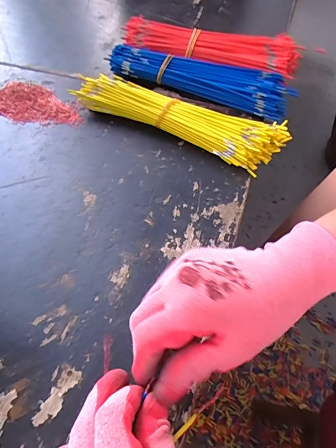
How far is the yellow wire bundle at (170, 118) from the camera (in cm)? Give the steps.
Edges: (68, 89), (285, 146)
True size ≈ 27.9 cm
Size in pixels = √((285 − 68)² + (146 − 89)²) = 224 px
Focal length ≈ 340 px
Distance = focal length × true size ÷ size in pixels = 340 × 27.9 ÷ 224 = 42.3 cm
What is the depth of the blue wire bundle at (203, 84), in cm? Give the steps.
Edges: (113, 49), (286, 102)
True size ≈ 25.0 cm
Size in pixels = √((286 − 113)² + (102 − 49)²) = 181 px
Distance = focal length × true size ÷ size in pixels = 340 × 25.0 ÷ 181 = 47.0 cm
